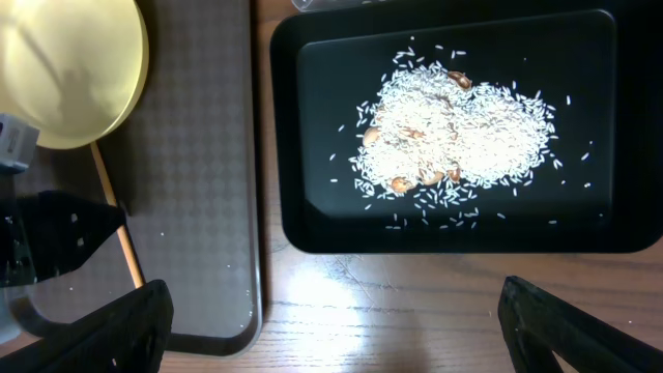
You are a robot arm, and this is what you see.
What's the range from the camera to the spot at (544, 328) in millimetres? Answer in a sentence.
It's roughly 72 millimetres from the lens.
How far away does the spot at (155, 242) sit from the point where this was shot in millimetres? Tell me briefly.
Around 340 millimetres.
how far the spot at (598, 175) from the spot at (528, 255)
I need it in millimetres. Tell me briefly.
Best guess: 82 millimetres.
